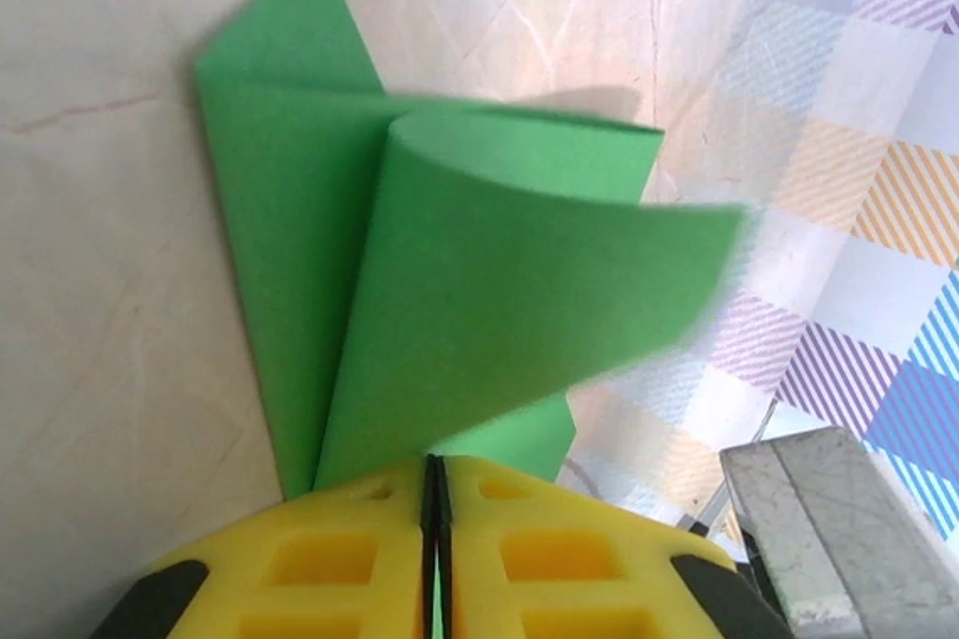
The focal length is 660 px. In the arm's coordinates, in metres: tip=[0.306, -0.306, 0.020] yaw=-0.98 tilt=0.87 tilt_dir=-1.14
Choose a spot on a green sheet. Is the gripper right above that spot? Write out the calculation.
Green sheet: at (450, 260)
Going straight down, the gripper lands at: (403, 466)
Gap right in the image ~ -0.004 m
Gap up in the image ~ 0.045 m
Image right, in the arm's axes = (cos(yaw), sin(yaw)) = (cos(-0.98), sin(-0.98)) = (0.557, -0.830)
Image up, in the arm's axes = (-sin(yaw), cos(yaw)) = (0.830, 0.557)
Move = gap right * image right + gap up * image up = -0.004 * (0.557, -0.830) + 0.045 * (0.830, 0.557) = (0.035, 0.028) m
Goal = tip + move = (0.306, -0.306) + (0.035, 0.028) = (0.341, -0.278) m
Distance to move = sqrt(0.035**2 + 0.028**2) = 0.045 m
Lined up (within 0.02 m)? 0.045 >= 0.02, so no
